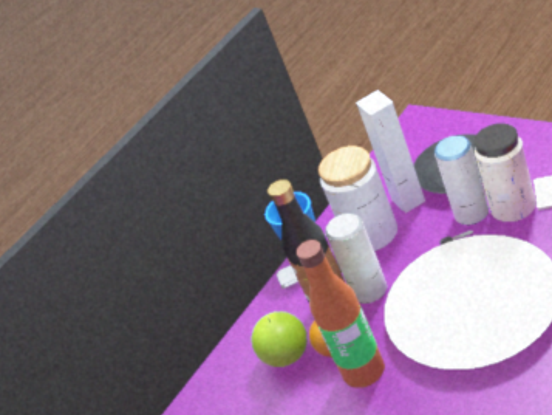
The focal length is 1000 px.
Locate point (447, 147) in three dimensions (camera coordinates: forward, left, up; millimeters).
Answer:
(1416, -244, 85)

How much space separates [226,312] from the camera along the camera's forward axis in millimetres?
1898

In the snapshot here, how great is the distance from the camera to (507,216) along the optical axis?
4.723 ft

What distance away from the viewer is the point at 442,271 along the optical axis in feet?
4.636

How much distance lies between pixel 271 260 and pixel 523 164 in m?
0.700

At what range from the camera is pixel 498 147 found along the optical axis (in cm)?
136.8

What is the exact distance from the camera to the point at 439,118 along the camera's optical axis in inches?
67.08

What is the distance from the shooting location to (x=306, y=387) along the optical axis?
1353mm

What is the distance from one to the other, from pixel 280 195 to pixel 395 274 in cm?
25.2

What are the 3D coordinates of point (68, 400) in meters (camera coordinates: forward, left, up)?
(1.639, 0.330, -0.309)

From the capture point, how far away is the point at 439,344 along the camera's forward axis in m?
1.318

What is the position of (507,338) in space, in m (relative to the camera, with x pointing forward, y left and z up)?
(1.282, -0.301, -0.170)

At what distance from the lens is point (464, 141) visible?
1.413 m

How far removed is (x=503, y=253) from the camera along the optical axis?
139.1cm
